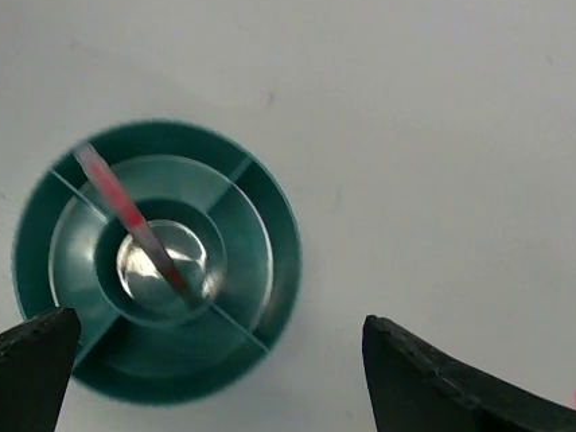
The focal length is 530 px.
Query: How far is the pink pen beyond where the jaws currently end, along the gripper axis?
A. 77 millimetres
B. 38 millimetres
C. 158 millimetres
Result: A.
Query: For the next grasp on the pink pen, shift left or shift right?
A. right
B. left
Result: B.
